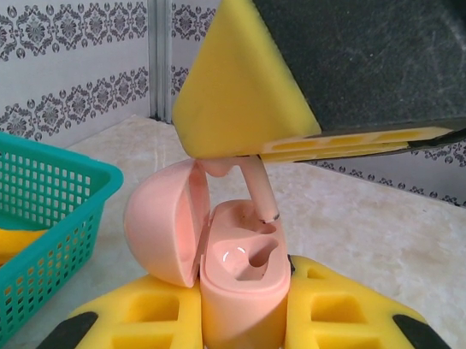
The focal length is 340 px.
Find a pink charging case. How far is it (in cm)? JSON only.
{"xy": [236, 252], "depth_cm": 8.3}
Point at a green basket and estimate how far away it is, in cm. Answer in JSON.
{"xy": [31, 186], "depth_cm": 39.6}
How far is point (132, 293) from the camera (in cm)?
7.0
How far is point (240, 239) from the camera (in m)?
0.084
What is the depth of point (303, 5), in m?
0.064
